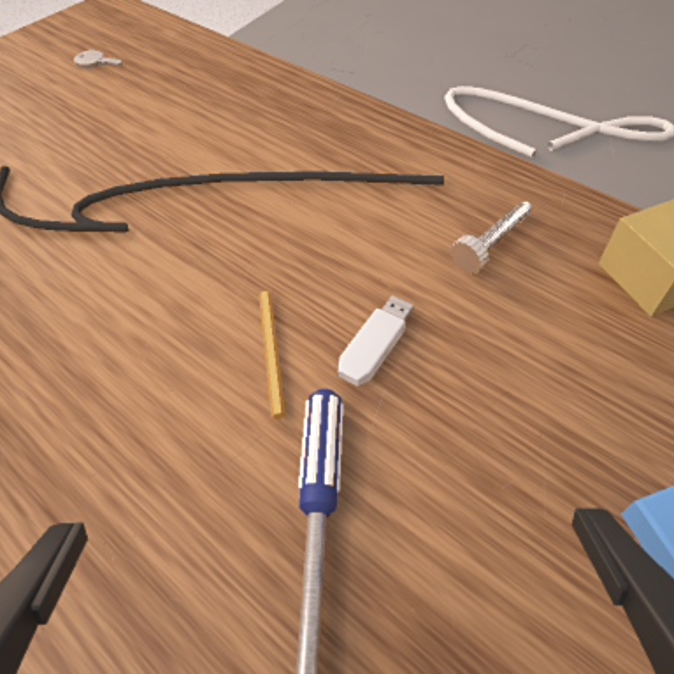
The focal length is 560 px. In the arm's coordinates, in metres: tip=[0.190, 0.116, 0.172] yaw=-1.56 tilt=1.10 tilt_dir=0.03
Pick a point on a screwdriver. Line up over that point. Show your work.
Screwdriver: at (318, 511)
Going straight down, the gripper lands at: (344, 604)
Gap right in the image ≈ -0.009 m
Gap up in the image ≈ 0.030 m
Image right, in the arm's axes = (cos(yaw), sin(yaw)) = (cos(-1.56), sin(-1.56)) = (0.011, -1.000)
Image up, in the arm's axes = (-sin(yaw), cos(yaw)) = (1.000, 0.011)
Move = gap right × image right + gap up × image up = -0.009 × (0.011, -1.000) + 0.030 × (1.000, 0.011) = (0.030, 0.009) m
Target = tip + move = (0.190, 0.116) + (0.030, 0.009) = (0.220, 0.125) m
Distance to move = √(0.030² + 0.009²) = 0.031 m
Lined up already (within 0.02 m)? 0.031 ≥ 0.02, so no
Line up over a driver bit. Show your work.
Driver bit: at (271, 357)
Going straight down, the gripper lands at: (344, 604)
Gap right in the image ≈ -0.031 m
Gap up in the image ≈ 0.104 m
Image right, in the arm's axes = (cos(yaw), sin(yaw)) = (cos(-1.56), sin(-1.56)) = (0.011, -1.000)
Image up, in the arm's axes = (-sin(yaw), cos(yaw)) = (1.000, 0.011)
Move = gap right × image right + gap up × image up = -0.031 × (0.011, -1.000) + 0.104 × (1.000, 0.011) = (0.104, 0.032) m
Target = tip + move = (0.190, 0.116) + (0.104, 0.032) = (0.294, 0.148) m
Distance to move = √(0.104² + 0.032²) = 0.109 m
Lined up already (within 0.02 m)? 0.109 ≥ 0.02, so no
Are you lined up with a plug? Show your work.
Plug: at (374, 341)
Going straight down, the gripper lands at: (344, 604)
Gap right in the image ≈ 0.017 m
Gap up in the image ≈ 0.109 m
Image right, in the arm's axes = (cos(yaw), sin(yaw)) = (cos(-1.56), sin(-1.56)) = (0.011, -1.000)
Image up, in the arm's axes = (-sin(yaw), cos(yaw)) = (1.000, 0.011)
Move = gap right × image right + gap up × image up = 0.017 × (0.011, -1.000) + 0.109 × (1.000, 0.011) = (0.109, -0.016) m
Target = tip + move = (0.190, 0.116) + (0.109, -0.016) = (0.299, 0.100) m
Distance to move = √(0.109² + (-0.016)²) = 0.110 m
Lined up (within 0.02 m)? 0.110 ≥ 0.02, so no
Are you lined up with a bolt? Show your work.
Bolt: at (476, 250)
Going straight down, the gripper lands at: (344, 604)
Gap right in the image ≈ 0.071 m
Gap up in the image ≈ 0.154 m
Image right, in the arm's axes = (cos(yaw), sin(yaw)) = (cos(-1.56), sin(-1.56)) = (0.011, -1.000)
Image up, in the arm's axes = (-sin(yaw), cos(yaw)) = (1.000, 0.011)
Move = gap right × image right + gap up × image up = 0.071 × (0.011, -1.000) + 0.154 × (1.000, 0.011) = (0.155, -0.069) m
Target = tip + move = (0.190, 0.116) + (0.155, -0.069) = (0.345, 0.047) m
Distance to move = √(0.155² + (-0.069)²) = 0.170 m
Lined up (within 0.02 m)? 0.170 ≥ 0.02, so no
